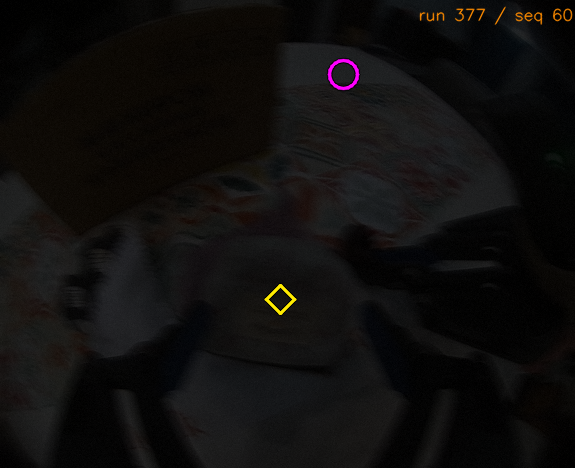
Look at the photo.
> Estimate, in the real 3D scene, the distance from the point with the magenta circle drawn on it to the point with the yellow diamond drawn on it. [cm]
~48.1 centimetres
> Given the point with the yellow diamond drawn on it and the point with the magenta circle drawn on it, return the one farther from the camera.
the point with the magenta circle drawn on it
